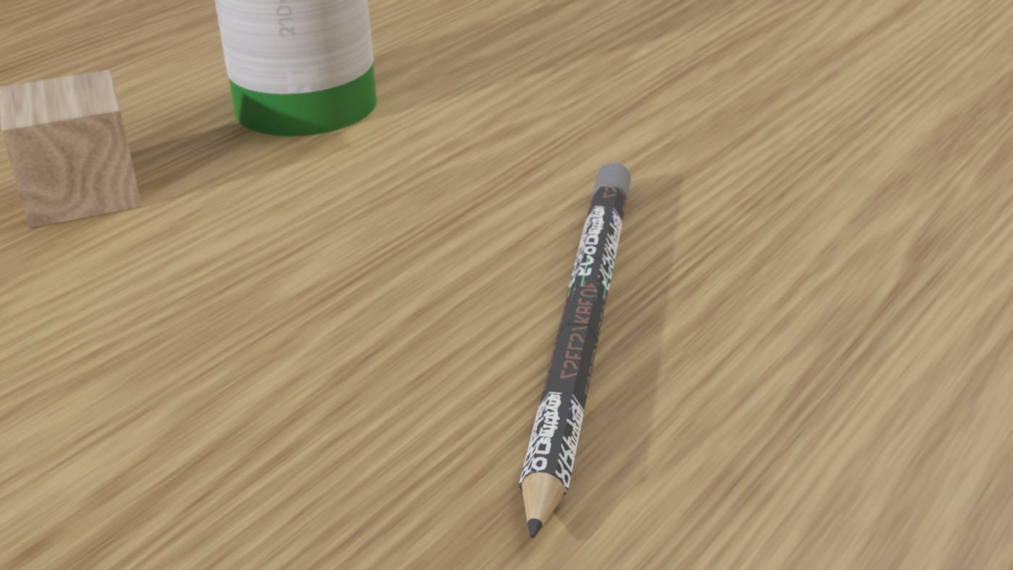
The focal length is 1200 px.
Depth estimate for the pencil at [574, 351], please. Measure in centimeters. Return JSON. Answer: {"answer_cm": 26.6}
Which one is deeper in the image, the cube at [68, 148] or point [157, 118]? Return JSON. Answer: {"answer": "point [157, 118]"}
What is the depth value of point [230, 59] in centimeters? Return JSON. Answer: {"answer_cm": 38.2}
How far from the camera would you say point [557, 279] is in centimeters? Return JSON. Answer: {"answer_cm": 30.9}
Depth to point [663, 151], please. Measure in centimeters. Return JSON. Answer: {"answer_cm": 36.8}
